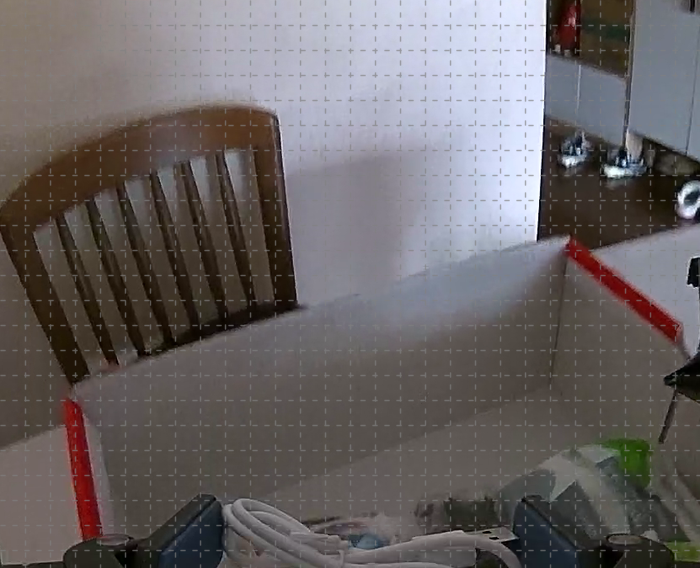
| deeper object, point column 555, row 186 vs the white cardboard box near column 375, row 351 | Point column 555, row 186. |
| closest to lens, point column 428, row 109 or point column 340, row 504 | Point column 340, row 504. |
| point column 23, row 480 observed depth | 0.36 m. |
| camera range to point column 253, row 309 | 1.10 m. |
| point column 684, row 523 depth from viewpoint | 0.26 m. |
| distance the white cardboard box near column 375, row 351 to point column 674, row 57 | 2.41 m. |
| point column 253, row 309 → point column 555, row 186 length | 1.82 m. |
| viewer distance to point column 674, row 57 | 2.15 m. |
